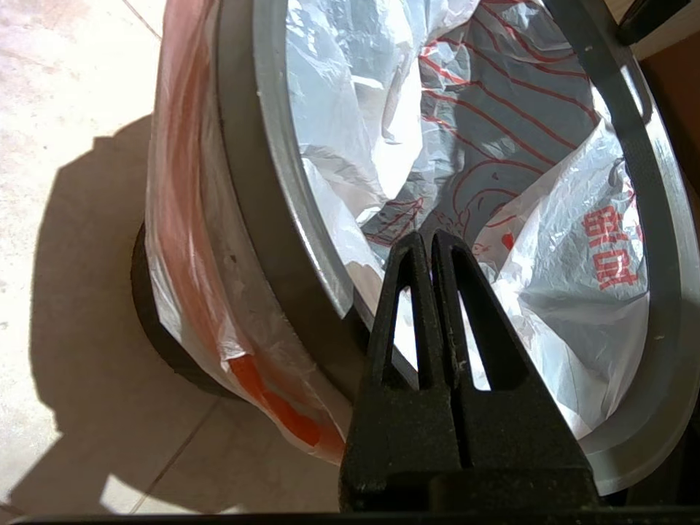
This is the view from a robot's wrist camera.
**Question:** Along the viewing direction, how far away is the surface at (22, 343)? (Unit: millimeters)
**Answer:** Estimated at 303 mm.

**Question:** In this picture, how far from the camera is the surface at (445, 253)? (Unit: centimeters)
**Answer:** About 11.1 cm.

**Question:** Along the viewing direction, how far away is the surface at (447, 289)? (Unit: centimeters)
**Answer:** It's about 10.3 cm away.

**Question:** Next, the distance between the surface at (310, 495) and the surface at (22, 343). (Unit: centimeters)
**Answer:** About 23.8 cm apart.

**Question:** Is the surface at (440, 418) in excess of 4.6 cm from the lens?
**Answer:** yes

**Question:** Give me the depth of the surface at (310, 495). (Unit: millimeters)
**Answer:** Around 393 mm.

